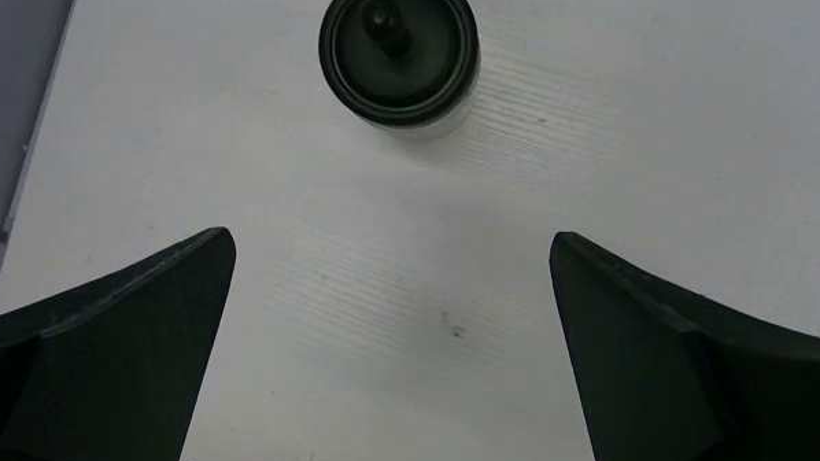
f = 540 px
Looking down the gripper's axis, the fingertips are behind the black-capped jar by 8 centimetres.
